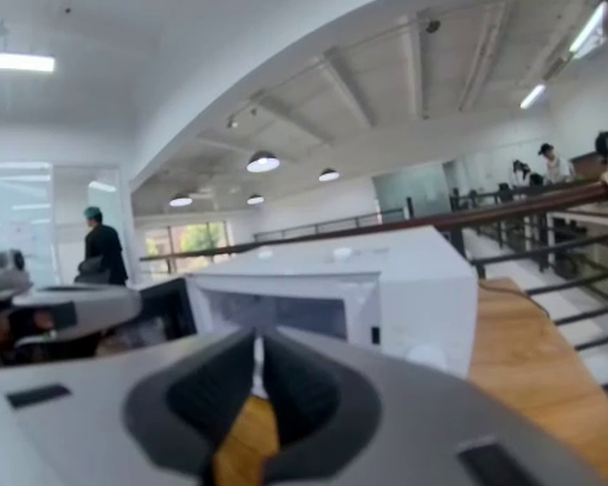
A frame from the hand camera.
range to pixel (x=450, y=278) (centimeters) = 15.6
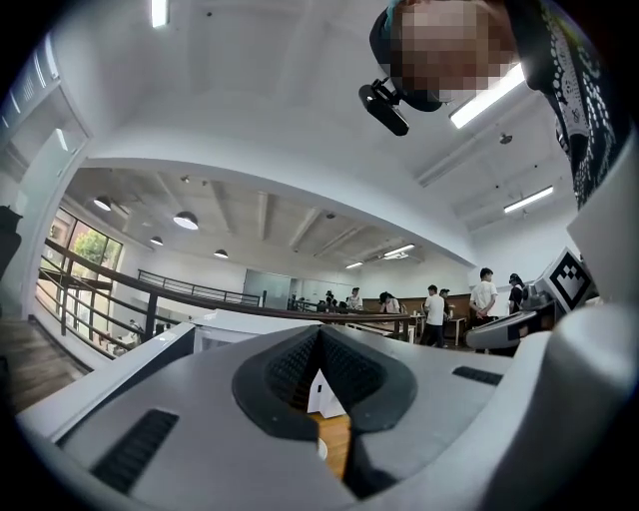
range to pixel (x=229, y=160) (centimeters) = 117.9
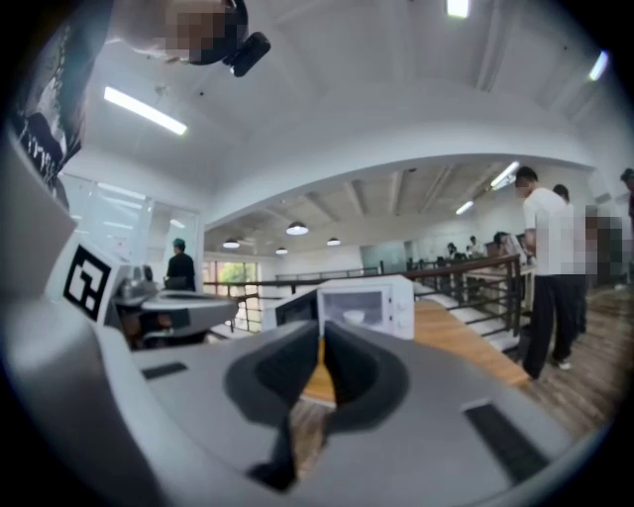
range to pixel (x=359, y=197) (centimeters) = 446.7
